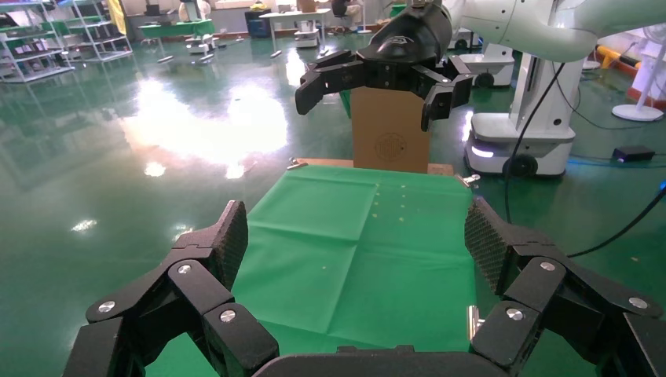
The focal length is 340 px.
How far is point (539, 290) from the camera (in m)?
0.094
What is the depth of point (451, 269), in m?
0.746
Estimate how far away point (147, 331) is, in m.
0.098
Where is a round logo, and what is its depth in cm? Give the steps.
Location: (389, 144)
Opposite edges: (375, 143), (405, 150)
Size in pixels = √((405 - 375)² + (150 - 143)²) = 31 px
Physical size ≈ 15.1 cm
Depth = focal length × physical size / size in pixels = 340 × 15.1 / 31 = 165.6 cm
